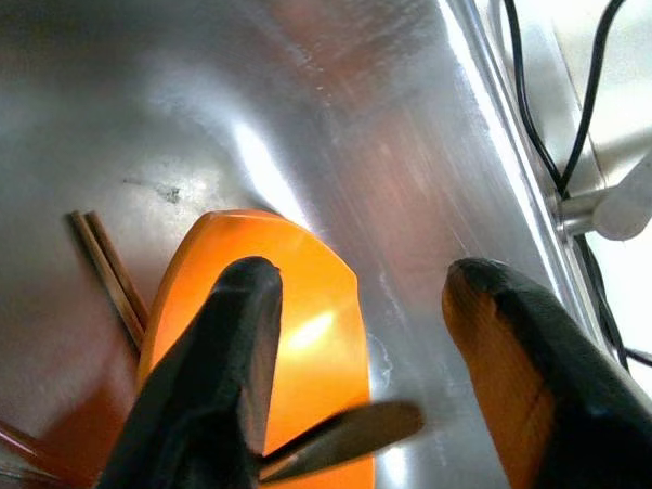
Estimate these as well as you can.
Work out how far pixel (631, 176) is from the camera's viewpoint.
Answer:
260mm
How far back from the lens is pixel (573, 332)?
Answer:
67mm
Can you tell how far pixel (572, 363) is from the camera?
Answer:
62mm
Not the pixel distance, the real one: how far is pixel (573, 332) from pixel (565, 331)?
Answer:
1mm
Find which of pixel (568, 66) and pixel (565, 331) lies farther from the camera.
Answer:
pixel (568, 66)
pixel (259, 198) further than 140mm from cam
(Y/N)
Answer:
Y
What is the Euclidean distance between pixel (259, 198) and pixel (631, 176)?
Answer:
241mm
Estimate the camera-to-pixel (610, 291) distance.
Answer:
366mm
